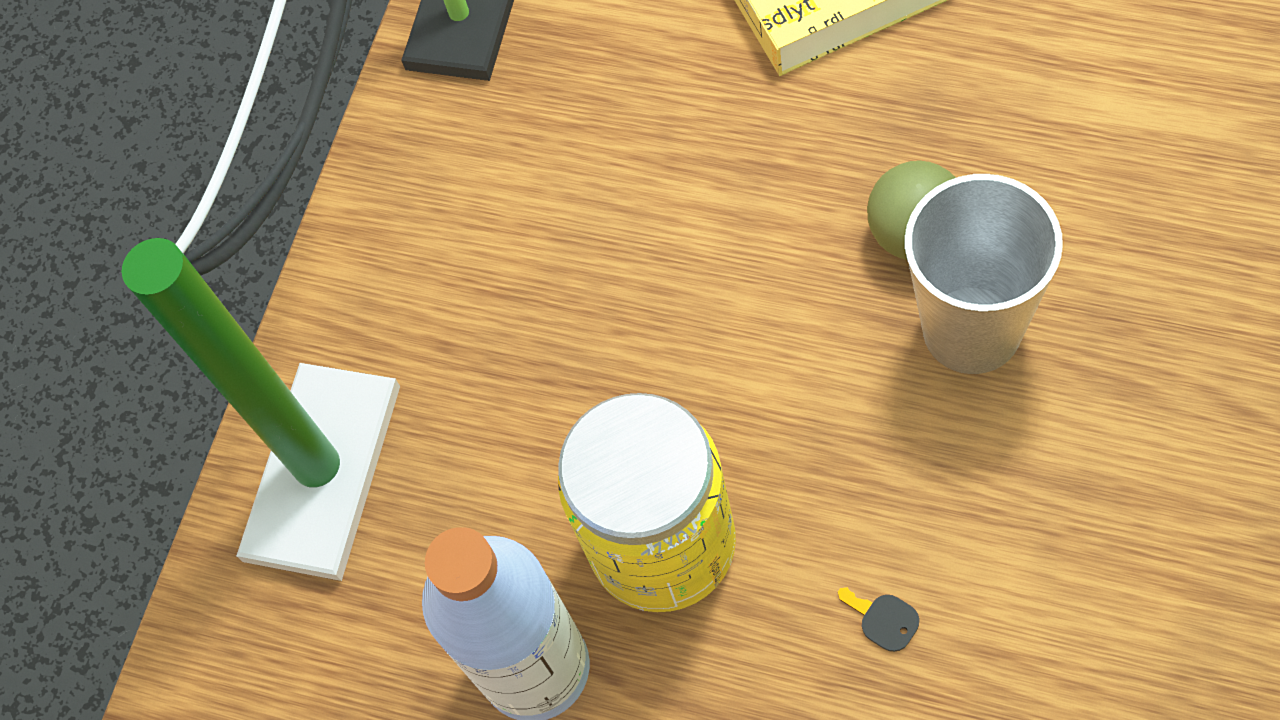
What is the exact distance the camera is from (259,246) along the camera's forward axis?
6.994 ft

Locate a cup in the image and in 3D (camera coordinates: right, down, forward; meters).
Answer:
(980, 264), at (0.190, -0.053, 0.954)

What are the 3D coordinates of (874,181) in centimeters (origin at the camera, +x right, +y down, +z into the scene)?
(13.9, -10.6, 101.6)

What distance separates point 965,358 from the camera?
3.064 ft

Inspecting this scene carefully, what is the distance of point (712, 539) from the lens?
860 mm

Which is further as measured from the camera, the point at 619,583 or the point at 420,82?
the point at 420,82

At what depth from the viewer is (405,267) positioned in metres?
1.031

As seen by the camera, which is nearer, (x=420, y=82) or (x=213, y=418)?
(x=420, y=82)

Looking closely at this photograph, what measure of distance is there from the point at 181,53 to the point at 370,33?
25.6 cm

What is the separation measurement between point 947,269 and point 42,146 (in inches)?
63.44

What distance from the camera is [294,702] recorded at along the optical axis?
0.928 meters

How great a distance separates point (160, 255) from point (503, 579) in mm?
208

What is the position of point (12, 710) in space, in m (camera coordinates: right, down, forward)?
(-0.703, 0.393, 1.921)

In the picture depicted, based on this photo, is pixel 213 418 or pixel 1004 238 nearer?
pixel 1004 238

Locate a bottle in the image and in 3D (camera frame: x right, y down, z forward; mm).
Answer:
[503,624], at (-62, 120, 778)

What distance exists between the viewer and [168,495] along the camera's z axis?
2.007 meters

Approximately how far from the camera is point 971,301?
38.27 inches

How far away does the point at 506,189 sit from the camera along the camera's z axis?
1.045m

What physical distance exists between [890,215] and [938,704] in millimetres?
267
